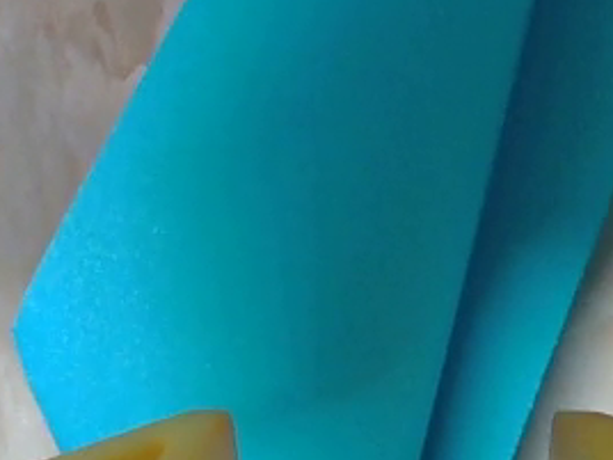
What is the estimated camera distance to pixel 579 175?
0.346 feet

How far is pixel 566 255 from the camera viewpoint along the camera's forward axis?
0.112 m

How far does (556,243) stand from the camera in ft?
0.366

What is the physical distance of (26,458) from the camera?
0.337 m

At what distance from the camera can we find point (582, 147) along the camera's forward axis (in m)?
0.104

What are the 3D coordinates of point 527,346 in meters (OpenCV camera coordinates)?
(0.029, 0.015, 0.119)

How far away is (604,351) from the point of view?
118 millimetres

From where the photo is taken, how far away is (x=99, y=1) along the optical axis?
230 mm

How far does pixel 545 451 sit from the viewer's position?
0.130 meters

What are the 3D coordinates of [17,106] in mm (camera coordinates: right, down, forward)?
(-92, -40, 294)

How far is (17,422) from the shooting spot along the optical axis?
339mm
